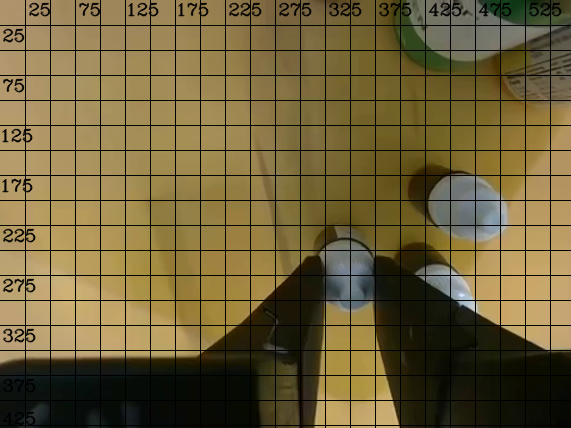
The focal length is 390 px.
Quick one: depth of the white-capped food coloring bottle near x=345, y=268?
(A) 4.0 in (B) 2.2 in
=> (A) 4.0 in
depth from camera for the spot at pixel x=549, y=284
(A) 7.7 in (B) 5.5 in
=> (B) 5.5 in
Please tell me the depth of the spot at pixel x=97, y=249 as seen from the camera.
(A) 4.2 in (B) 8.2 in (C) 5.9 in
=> (C) 5.9 in
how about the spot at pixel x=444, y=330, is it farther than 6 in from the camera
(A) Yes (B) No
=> (B) No
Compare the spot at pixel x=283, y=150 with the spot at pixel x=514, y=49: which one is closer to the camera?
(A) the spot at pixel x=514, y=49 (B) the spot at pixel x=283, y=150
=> (A) the spot at pixel x=514, y=49
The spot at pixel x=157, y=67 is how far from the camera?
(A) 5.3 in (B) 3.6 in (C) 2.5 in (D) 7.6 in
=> (A) 5.3 in
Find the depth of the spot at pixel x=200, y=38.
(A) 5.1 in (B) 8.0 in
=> (A) 5.1 in
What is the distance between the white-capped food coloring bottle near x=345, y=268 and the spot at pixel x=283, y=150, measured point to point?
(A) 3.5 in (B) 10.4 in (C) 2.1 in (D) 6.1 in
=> (C) 2.1 in
